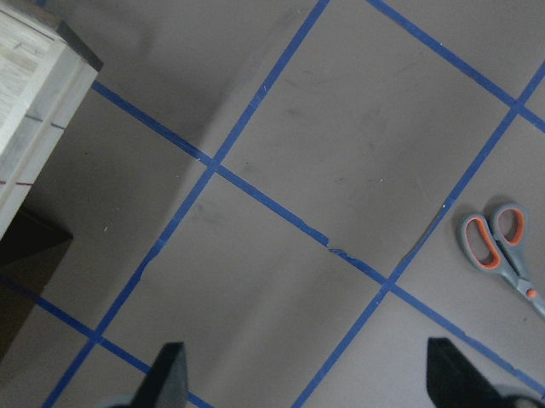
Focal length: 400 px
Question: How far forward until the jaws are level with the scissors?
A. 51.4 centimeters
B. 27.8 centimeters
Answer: B

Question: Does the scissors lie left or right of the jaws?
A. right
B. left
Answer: A

